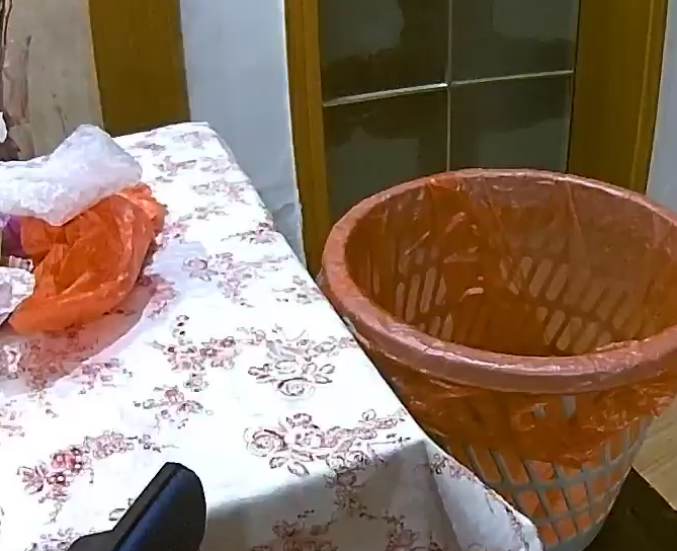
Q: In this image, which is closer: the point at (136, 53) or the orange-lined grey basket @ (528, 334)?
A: The orange-lined grey basket @ (528, 334).
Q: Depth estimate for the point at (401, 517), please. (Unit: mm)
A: ~280mm.
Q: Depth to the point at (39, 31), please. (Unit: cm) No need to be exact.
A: ~95cm.
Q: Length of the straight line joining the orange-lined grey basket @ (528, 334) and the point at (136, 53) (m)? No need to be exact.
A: ~0.84m.
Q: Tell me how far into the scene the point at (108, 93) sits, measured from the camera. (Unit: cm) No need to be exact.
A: ~104cm.
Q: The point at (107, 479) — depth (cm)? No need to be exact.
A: ~25cm.
